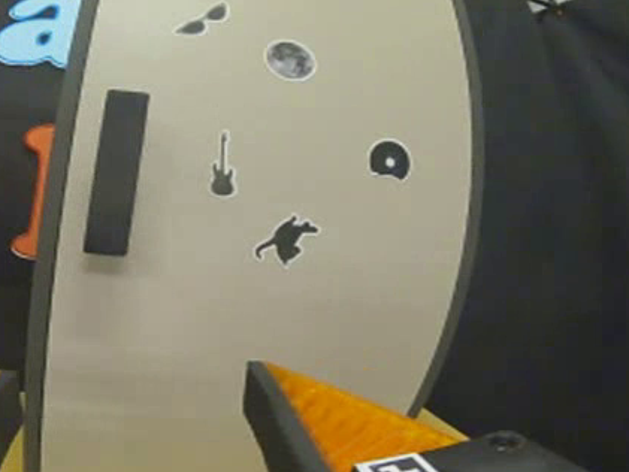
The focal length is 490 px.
distance from camera to the cabinet at pixel [259, 250]: 42.9 cm
further back: the spot at pixel [94, 244] or the spot at pixel [408, 61]: the spot at pixel [408, 61]
direct distance the spot at pixel [550, 154]–the cabinet at pixel [259, 250]: 120.0 cm
the spot at pixel [336, 150] range from camera: 45.8 cm
the spot at pixel [144, 450] z distance from camera: 41.3 cm
camera depth of the spot at pixel [550, 154]: 131.2 cm
3D distance between the spot at pixel [144, 450] and the spot at pixel [203, 220]: 26.2 cm
